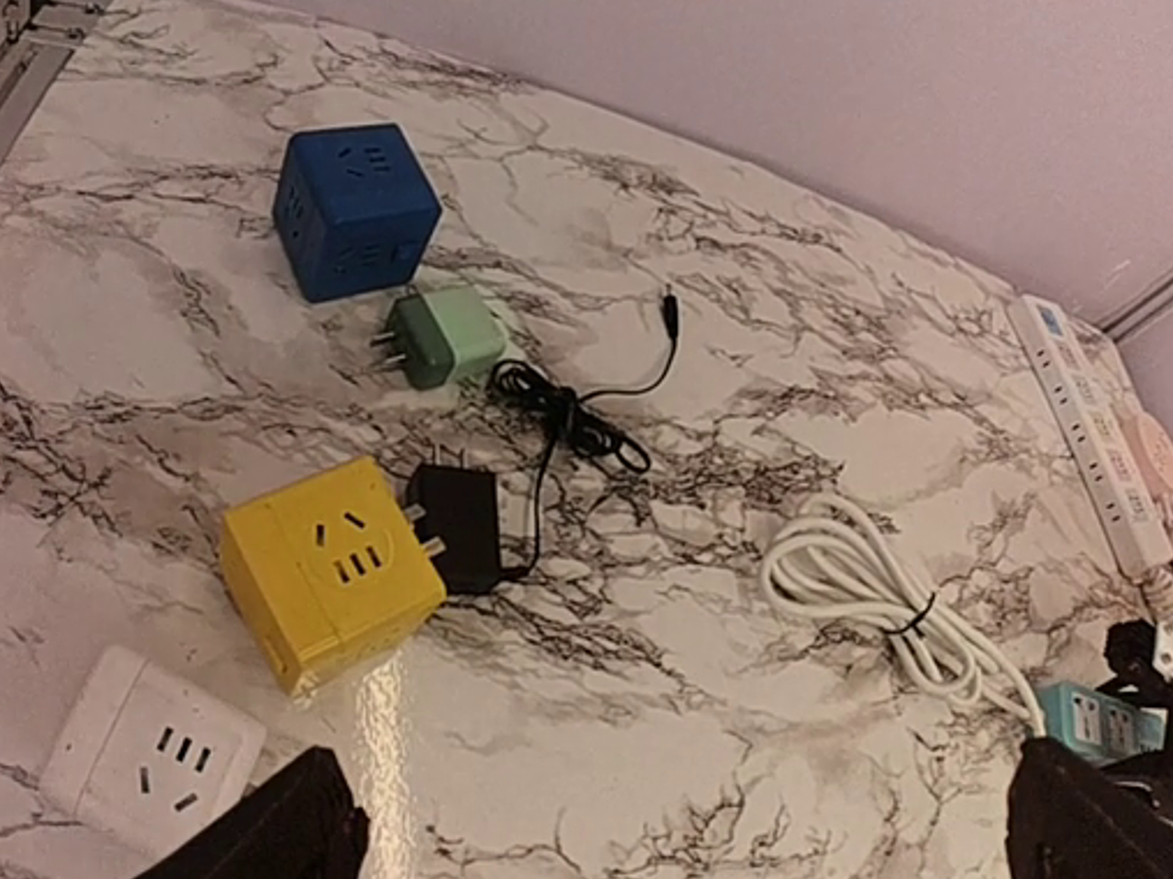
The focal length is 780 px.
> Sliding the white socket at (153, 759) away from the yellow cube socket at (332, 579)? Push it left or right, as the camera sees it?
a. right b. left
b.
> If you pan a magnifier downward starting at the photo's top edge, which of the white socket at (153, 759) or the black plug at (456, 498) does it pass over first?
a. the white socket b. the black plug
b.
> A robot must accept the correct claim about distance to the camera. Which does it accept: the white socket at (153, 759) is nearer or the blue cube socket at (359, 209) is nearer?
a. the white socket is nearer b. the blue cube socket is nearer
a.
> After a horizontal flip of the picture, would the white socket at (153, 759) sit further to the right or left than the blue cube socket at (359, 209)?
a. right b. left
a.
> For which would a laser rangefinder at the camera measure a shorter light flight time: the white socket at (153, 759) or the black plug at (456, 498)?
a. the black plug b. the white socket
b.
